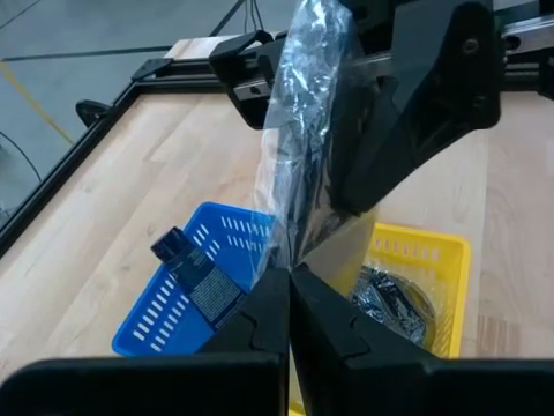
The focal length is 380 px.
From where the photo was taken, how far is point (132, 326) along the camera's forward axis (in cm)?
28.9

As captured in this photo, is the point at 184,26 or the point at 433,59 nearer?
the point at 433,59

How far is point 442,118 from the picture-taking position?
0.153m

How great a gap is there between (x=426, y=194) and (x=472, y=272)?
8.9 cm

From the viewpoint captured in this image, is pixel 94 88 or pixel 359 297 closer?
pixel 359 297

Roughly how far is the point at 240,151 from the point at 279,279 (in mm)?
398

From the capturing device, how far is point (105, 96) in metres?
2.511

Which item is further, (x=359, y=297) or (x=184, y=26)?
(x=184, y=26)

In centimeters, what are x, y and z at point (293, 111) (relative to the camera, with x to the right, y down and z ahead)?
(0.5, -3.0, 11.6)

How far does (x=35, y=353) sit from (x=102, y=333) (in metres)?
0.075

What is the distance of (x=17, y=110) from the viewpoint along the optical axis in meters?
2.732

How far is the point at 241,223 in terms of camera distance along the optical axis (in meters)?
0.346

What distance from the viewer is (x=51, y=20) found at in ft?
13.021

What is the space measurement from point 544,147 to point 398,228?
20.3 centimetres

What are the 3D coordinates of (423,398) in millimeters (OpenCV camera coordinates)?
(14, 19, 38)

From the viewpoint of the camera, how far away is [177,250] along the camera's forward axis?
0.298m

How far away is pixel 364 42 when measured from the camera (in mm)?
167

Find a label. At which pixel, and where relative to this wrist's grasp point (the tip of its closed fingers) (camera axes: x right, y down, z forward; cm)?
(195, 272), offset (-6.9, 3.2, 19.3)
